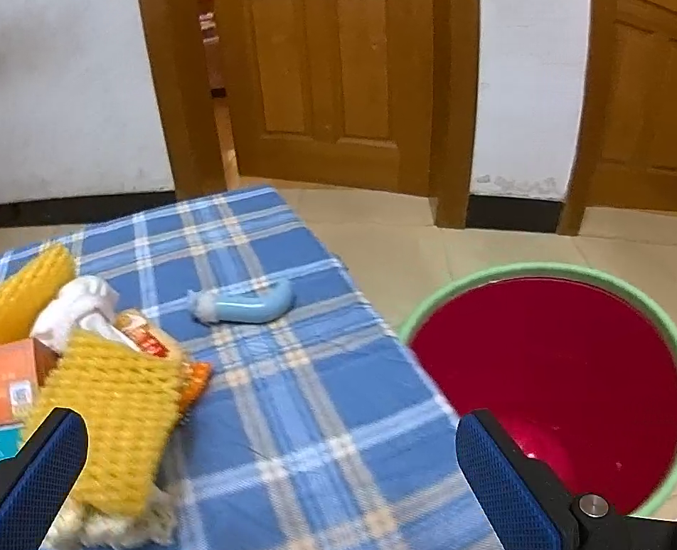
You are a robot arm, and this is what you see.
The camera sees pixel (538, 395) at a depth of 428 millimetres.
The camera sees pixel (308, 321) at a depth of 292 millimetres.
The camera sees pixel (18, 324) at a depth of 206 millimetres.
